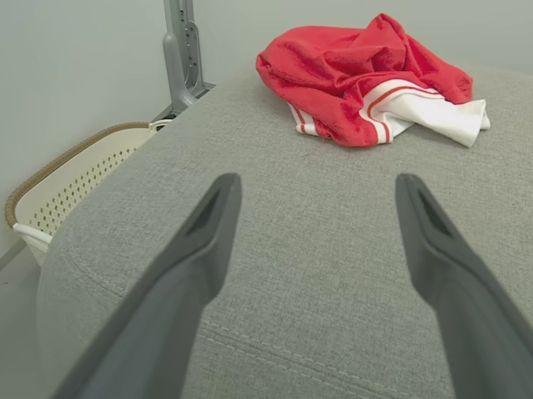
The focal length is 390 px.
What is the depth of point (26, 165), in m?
0.552
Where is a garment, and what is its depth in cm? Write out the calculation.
Pixel: (363, 83)
Edges: (262, 80), (472, 80)
Span in pixels = 472 - 262 = 210 px
Real span ~ 20.6 cm
Distance = focal length * real span / span in pixels = 390 * 20.6 / 210 = 38.3 cm
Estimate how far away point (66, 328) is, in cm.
25.7
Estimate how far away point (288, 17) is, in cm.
89.2
